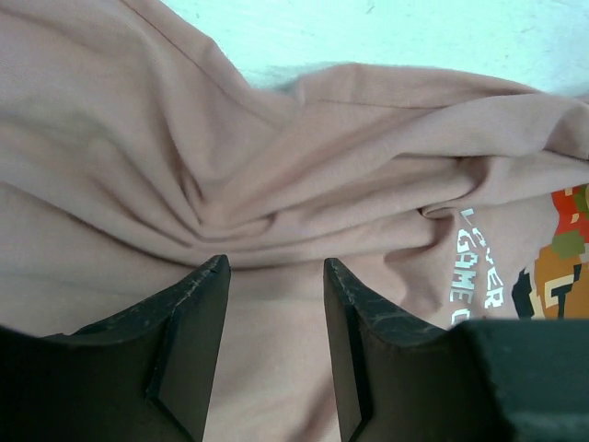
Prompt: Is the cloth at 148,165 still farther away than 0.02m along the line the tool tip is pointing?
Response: yes

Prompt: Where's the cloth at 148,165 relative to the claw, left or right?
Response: left

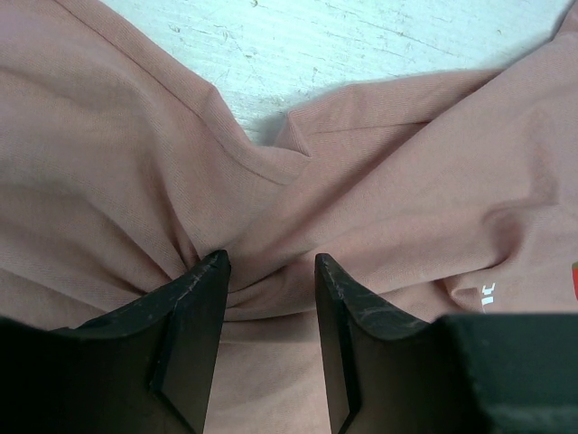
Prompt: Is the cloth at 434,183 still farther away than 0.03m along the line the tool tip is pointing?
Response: yes

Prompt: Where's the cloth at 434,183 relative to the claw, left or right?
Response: right

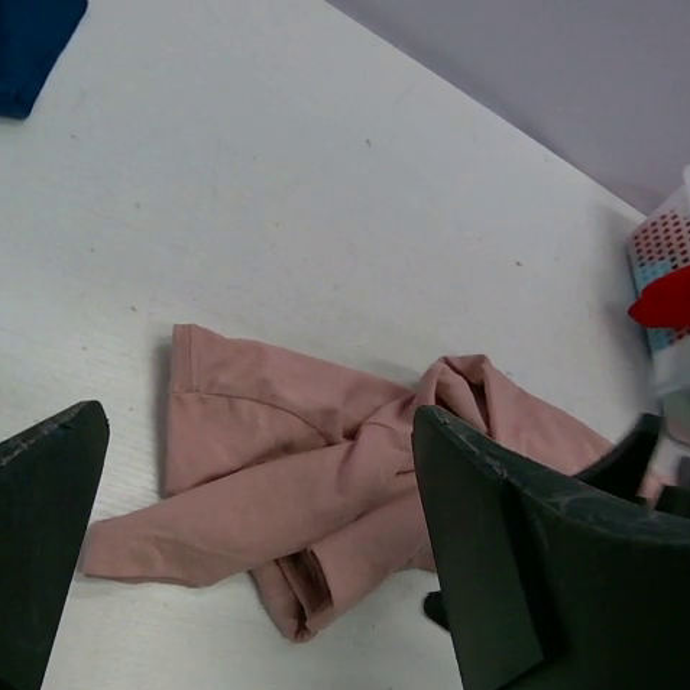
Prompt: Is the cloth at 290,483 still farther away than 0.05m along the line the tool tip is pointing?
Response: yes

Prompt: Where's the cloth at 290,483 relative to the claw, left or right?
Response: right

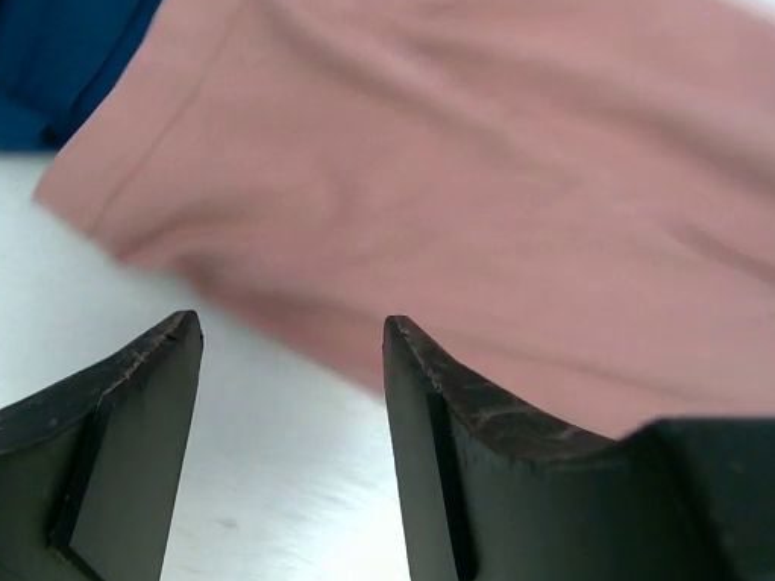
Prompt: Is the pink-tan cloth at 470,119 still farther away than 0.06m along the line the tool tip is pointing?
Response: yes

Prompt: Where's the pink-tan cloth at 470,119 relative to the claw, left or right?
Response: right

